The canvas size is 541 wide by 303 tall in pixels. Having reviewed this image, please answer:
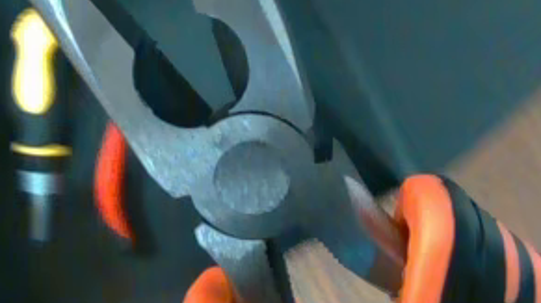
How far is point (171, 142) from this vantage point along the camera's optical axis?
7.8 centimetres

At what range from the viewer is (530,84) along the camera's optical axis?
340 millimetres

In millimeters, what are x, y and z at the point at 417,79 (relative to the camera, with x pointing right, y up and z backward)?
(79, 39, -328)

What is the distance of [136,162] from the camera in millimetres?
306

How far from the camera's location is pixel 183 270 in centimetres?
31.4

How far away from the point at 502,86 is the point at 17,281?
277 mm

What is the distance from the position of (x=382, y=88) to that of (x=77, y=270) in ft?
0.610

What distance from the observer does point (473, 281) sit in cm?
7.8

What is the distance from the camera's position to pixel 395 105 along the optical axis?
32.7 centimetres

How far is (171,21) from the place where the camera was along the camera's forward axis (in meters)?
0.304

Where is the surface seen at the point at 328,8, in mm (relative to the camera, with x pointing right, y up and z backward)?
(30, 75, -319)

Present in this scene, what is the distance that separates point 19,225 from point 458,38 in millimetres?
250

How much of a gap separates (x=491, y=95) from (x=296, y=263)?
0.141 m

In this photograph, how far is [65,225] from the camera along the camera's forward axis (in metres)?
0.302

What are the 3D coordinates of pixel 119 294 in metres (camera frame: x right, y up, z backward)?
(-0.078, -0.074, -0.310)

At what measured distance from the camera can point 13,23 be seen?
294 mm
